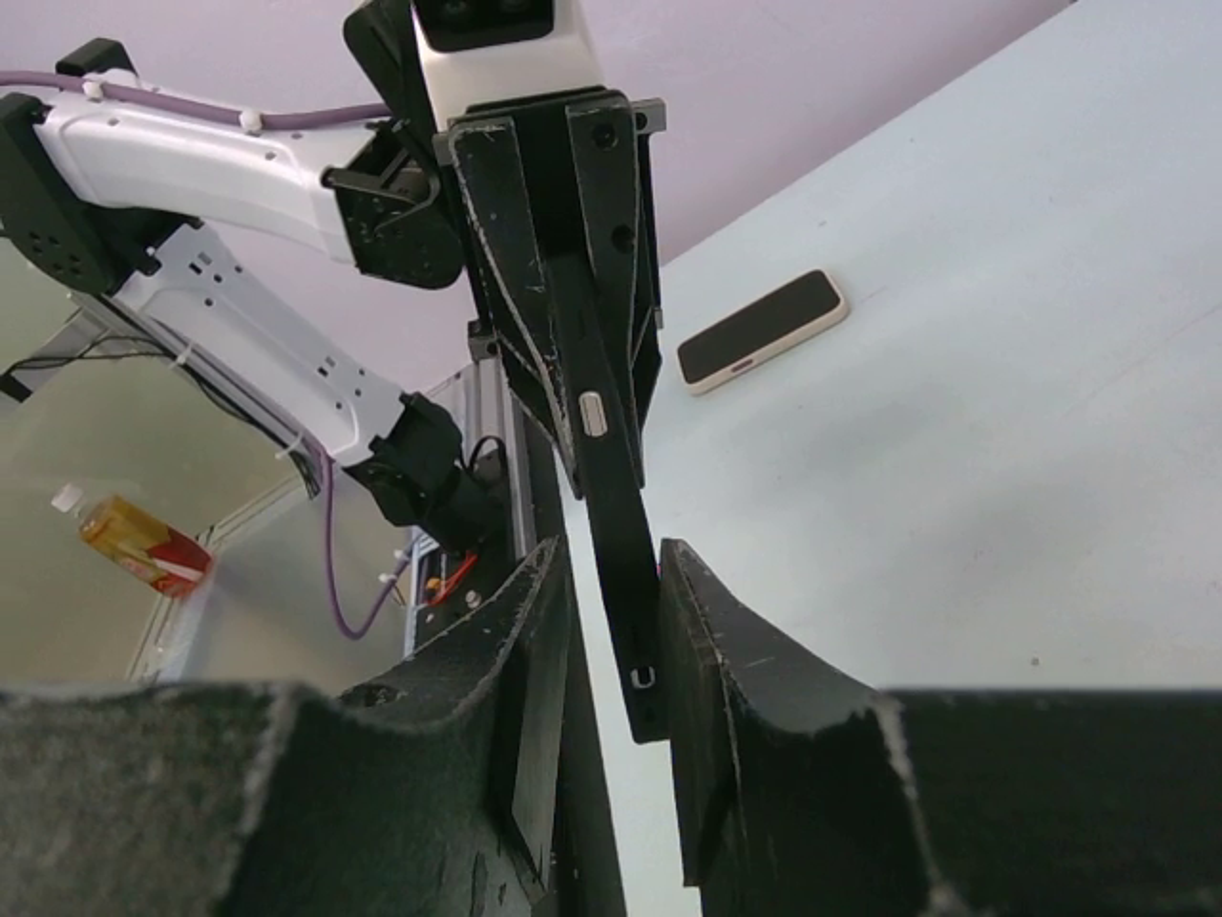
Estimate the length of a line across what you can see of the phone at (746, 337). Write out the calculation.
True size: about 14.6 cm
Edges: (681, 372), (837, 290)
Apparent size = sqrt((837 - 681)^2 + (372 - 290)^2) = 176 px
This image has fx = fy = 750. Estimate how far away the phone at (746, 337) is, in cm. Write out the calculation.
Depth = focal length * true size / apparent size = 750 * 14.6 / 176 = 62.2 cm
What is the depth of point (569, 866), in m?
0.43
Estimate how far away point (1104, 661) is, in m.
0.35
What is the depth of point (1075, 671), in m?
0.35
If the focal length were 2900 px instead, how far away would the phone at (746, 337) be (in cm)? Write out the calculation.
Depth = focal length * true size / apparent size = 2900 * 14.6 / 176 = 240.6 cm
